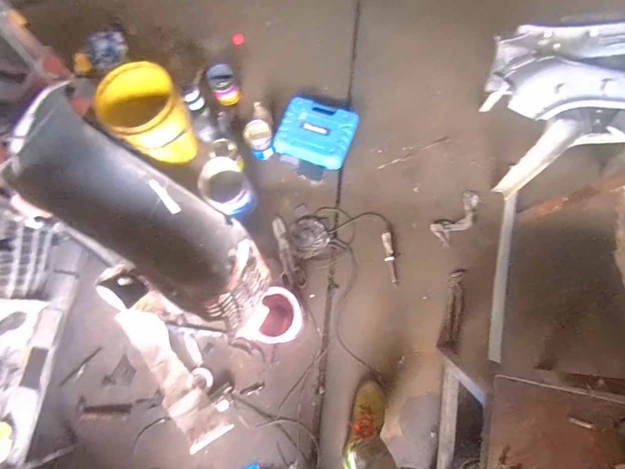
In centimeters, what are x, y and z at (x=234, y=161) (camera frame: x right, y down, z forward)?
(-28.0, -26.2, 124.9)

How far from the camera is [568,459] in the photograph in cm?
76.3

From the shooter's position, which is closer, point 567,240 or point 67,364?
point 567,240

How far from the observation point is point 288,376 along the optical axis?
118.6 cm

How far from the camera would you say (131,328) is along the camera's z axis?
3.961ft

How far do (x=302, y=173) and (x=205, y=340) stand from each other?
28.19 inches

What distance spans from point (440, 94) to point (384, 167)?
1.392 feet

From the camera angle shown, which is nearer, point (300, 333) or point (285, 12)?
point (300, 333)

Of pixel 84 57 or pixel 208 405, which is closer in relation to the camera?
pixel 208 405

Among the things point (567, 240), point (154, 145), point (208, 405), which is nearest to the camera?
point (567, 240)

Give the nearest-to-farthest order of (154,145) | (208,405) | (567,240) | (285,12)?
(567,240) → (208,405) → (154,145) → (285,12)

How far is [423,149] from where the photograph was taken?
1375mm

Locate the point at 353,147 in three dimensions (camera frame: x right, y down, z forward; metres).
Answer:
(0.170, -0.359, 1.434)

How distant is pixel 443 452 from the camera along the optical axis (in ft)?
3.308

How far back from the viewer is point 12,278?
0.904 meters

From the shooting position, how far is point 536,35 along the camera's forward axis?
970 millimetres

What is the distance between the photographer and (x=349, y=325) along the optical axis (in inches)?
47.86

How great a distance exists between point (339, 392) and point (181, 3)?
1.649m

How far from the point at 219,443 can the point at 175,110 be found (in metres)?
1.154

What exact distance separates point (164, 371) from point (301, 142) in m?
0.968

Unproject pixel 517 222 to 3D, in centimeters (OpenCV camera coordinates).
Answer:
(71.5, -4.3, 121.7)

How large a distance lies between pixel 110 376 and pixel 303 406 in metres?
0.654

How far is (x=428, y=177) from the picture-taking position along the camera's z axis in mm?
1331
